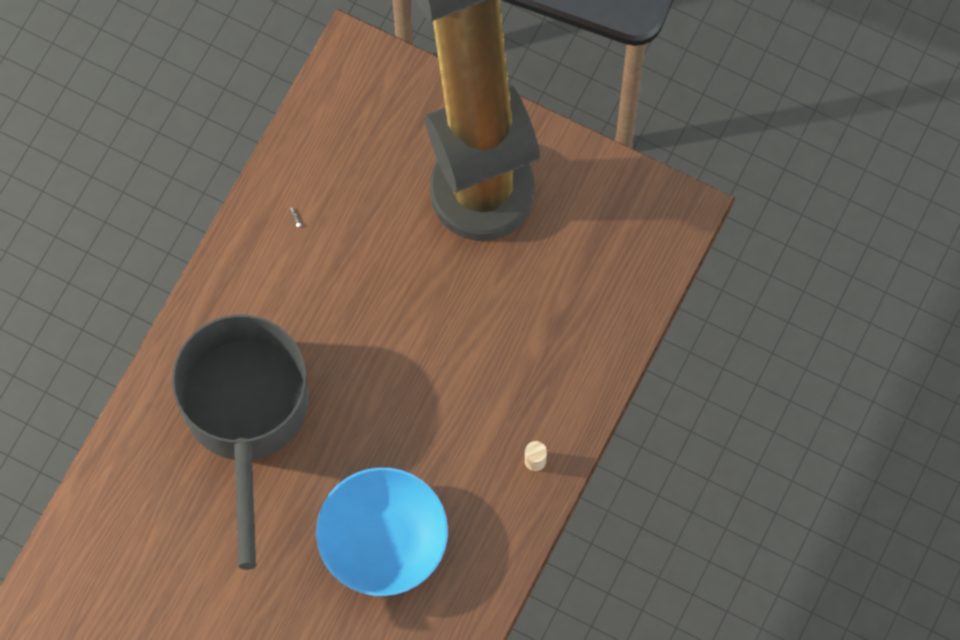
1. depth of the surface at column 146, row 536
Give it in m.
3.53
2. How far away from the viewer does the pot at column 241, row 401 sit, in m?
3.58
3. What is the distance between the camera and the cylinder at column 535, row 456, in m?
3.51
4. Find the real distance, not the image one, between the pot at column 241, row 401 and the bowl at column 381, row 531. Give it in m.
0.25
5. How much greater is the camera distance to the surface at column 521, row 2 than to the surface at column 514, row 94, in m?
0.61
6. Find the depth of the bowl at column 381, row 531. Give it in m.
3.52
